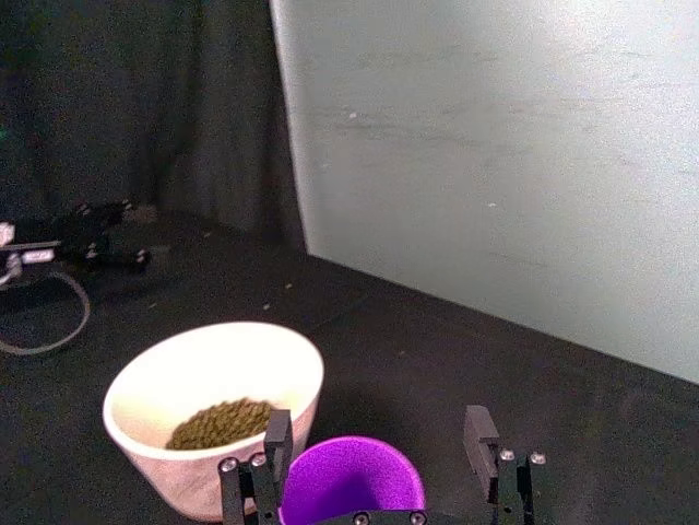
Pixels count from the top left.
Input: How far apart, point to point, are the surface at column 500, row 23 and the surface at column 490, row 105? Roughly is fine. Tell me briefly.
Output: My estimate is 12 centimetres.
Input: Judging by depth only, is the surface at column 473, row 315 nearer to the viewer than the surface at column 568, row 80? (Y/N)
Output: Y
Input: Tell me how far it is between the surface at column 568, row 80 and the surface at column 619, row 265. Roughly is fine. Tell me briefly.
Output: Somewhere around 29 centimetres.
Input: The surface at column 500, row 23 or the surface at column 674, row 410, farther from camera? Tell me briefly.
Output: The more distant is the surface at column 500, row 23.
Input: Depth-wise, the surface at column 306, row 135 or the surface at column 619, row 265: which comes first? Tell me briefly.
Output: Closer: the surface at column 619, row 265
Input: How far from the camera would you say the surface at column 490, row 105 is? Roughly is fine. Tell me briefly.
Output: Around 70 centimetres.
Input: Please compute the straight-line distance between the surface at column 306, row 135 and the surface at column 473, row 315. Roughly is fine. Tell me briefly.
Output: Somewhere around 68 centimetres.
